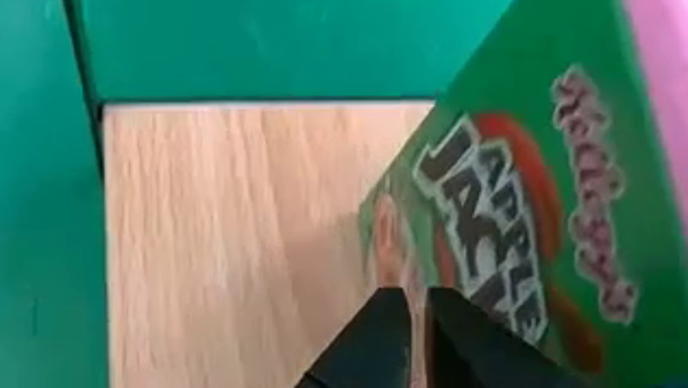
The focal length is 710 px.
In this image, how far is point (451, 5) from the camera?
0.289 m

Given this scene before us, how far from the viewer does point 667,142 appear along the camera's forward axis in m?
0.079

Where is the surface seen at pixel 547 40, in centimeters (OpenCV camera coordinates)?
(2.9, -2.2, 10.1)

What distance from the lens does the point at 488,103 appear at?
11.8 centimetres

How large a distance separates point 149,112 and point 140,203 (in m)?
0.026

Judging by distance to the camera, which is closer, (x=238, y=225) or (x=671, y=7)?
(x=671, y=7)

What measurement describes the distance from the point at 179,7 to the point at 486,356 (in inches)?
8.36

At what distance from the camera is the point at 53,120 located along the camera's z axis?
234 millimetres

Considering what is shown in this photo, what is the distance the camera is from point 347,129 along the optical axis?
205 millimetres

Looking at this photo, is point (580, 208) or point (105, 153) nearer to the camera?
point (580, 208)

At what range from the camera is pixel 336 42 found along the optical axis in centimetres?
27.0

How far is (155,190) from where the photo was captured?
186 mm

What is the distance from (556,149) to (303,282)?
0.100 m

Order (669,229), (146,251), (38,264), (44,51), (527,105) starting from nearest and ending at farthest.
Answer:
(669,229) → (527,105) → (146,251) → (38,264) → (44,51)

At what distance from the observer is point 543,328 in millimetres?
101

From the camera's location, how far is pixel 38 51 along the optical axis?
241 mm

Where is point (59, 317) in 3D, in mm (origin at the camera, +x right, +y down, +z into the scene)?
(-84, 37, 213)

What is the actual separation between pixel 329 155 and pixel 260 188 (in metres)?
0.022

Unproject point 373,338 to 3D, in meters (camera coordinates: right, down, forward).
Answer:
(0.004, 0.017, 0.085)

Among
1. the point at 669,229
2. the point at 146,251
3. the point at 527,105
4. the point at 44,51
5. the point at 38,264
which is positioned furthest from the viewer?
the point at 44,51

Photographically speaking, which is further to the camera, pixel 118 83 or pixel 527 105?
pixel 118 83

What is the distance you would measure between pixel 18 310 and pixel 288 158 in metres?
0.093

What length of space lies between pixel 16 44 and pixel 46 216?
6.2 cm
